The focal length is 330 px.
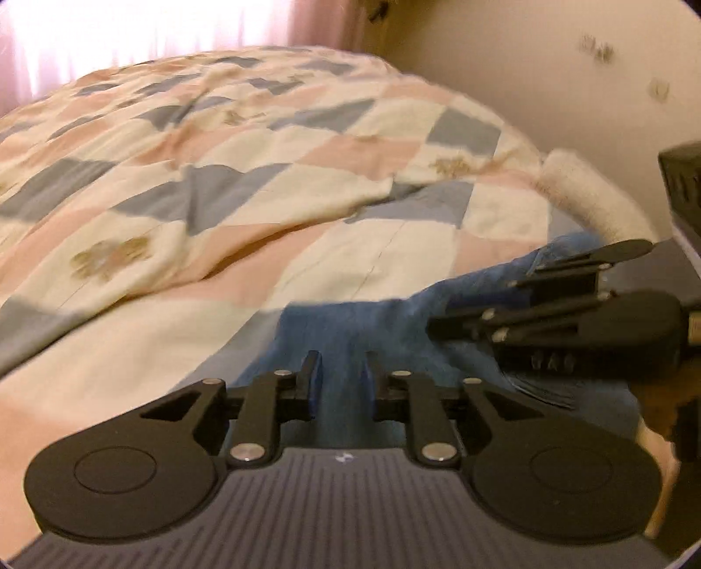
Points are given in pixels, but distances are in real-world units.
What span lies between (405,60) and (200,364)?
2284 mm

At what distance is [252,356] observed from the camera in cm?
19.2

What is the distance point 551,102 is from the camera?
119.4 centimetres

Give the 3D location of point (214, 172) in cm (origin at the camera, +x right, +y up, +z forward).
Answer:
(-15.9, 13.0, 35.6)

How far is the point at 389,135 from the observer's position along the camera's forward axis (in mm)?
500

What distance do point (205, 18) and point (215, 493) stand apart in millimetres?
1838

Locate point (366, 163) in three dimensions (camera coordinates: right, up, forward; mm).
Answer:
(28, 158, 422)

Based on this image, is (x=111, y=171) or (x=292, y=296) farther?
(x=111, y=171)

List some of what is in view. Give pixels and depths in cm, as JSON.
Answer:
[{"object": "white fluffy cloth", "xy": [582, 192], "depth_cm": 44.0}, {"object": "wall", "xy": [525, 65], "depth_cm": 120.3}, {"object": "blue knit garment", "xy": [373, 319], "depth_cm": 18.7}, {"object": "quilt", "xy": [262, 174], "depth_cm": 36.0}]

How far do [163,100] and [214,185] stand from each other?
0.354m

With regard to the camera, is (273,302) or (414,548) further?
(273,302)

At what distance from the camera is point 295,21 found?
4.605 feet

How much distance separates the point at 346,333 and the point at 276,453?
11.8 cm

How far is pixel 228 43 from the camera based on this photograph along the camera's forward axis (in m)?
1.289

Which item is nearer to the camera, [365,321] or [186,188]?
[365,321]

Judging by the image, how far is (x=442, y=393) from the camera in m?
0.090

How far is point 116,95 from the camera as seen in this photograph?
548 millimetres

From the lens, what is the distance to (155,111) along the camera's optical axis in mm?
441
